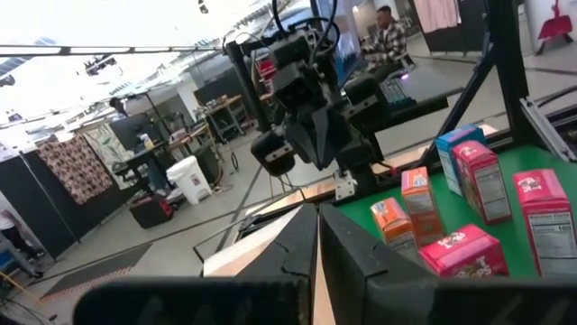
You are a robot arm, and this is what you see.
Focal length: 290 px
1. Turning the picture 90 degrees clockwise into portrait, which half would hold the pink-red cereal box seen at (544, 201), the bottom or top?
bottom
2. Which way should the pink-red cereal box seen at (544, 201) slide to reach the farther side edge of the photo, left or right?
left
